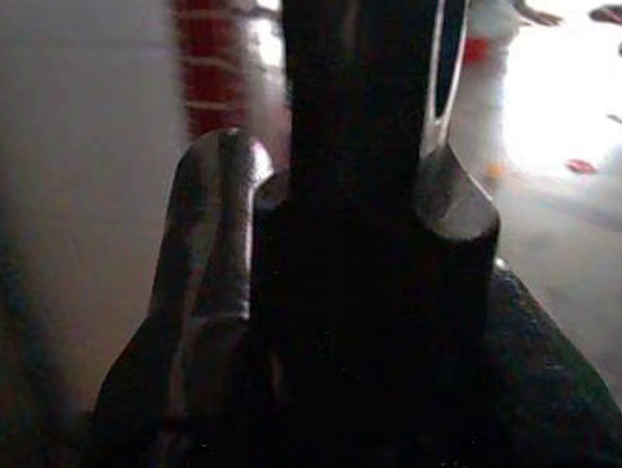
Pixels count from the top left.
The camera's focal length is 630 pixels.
Q: Estimate the depth separation of the spot at (186, 121) relative to the spot at (384, 400). In mm, please. A rough figure will do.
A: 619 millimeters.
Q: distance the spot at (8, 228) and the spot at (266, 392)
In mm, please. A rough figure will do.
A: 883 millimeters.
Q: What's the spatial distance between the spot at (384, 400) and the spot at (186, 121)? In mm, please. A rough figure will do.
A: 650 millimeters.
